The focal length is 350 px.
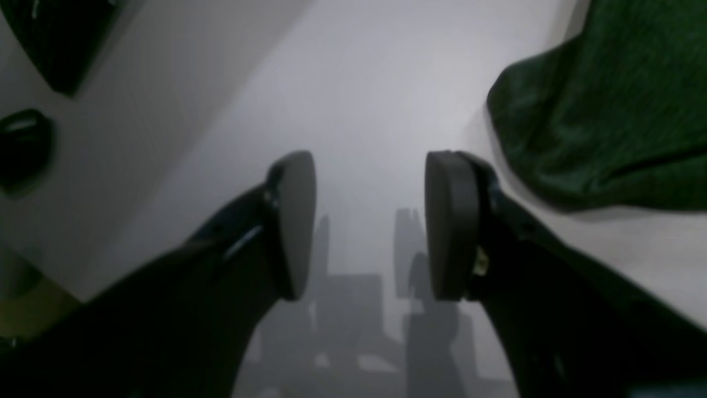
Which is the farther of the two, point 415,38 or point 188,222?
point 188,222

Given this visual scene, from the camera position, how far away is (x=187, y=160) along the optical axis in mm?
272

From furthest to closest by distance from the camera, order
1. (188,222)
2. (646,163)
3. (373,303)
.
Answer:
(188,222), (373,303), (646,163)

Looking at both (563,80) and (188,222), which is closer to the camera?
(563,80)

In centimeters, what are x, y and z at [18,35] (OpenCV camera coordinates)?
(-35.4, -17.3, 38.5)

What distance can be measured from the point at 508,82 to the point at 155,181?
265 mm

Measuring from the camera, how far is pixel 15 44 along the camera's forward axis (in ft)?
1.46

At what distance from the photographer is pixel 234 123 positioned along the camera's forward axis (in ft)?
0.83

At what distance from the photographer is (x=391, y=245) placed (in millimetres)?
182

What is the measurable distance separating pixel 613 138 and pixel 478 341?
10.6 cm

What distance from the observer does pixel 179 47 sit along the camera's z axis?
0.30m

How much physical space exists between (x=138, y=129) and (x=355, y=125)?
211mm

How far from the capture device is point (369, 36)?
0.673 ft

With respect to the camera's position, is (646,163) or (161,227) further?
(161,227)

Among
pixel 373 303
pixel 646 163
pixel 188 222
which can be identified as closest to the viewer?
pixel 646 163

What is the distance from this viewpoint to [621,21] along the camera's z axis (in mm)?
140

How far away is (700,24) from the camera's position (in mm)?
128

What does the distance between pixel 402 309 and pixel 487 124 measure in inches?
3.97

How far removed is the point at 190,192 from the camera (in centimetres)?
26.4

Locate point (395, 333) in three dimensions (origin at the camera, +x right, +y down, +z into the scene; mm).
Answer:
(21, 68, 176)

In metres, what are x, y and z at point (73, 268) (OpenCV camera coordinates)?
(-0.247, 0.062, 0.326)

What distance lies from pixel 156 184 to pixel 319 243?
0.16 metres

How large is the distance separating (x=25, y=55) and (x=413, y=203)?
1.663 feet
